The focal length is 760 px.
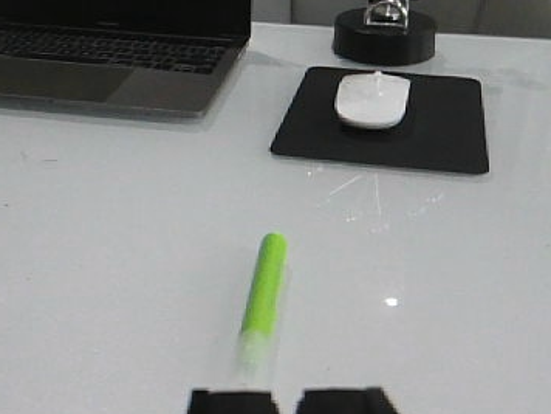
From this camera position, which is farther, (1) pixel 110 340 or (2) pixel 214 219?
(2) pixel 214 219

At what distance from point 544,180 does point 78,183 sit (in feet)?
1.076

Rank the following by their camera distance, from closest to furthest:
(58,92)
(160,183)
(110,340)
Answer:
(110,340)
(160,183)
(58,92)

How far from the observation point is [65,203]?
50.1 cm

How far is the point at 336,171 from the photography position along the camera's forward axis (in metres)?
0.553

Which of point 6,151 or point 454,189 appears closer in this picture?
point 454,189

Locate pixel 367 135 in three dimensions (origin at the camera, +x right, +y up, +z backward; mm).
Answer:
(73, 56, -604)

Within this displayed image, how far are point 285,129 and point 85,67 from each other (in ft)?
0.696

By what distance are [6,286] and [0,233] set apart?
59 mm

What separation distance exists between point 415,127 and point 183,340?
314 mm

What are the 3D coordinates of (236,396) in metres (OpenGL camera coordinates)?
(-0.006, -0.028, -0.113)

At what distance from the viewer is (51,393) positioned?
0.348m

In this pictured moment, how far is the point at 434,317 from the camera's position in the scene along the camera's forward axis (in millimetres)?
405

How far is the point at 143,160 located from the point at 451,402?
304 millimetres

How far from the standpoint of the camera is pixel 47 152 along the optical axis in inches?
22.35

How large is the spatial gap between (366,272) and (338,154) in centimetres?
15.5

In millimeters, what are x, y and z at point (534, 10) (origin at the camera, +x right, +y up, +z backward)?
(302, 229, -906)

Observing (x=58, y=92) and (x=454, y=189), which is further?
(x=58, y=92)

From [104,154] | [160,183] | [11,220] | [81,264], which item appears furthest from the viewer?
[104,154]

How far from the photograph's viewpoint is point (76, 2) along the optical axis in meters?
0.812

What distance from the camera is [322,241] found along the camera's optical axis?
46.8 centimetres

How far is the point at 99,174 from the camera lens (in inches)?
21.25

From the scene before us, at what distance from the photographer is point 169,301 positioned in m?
0.411
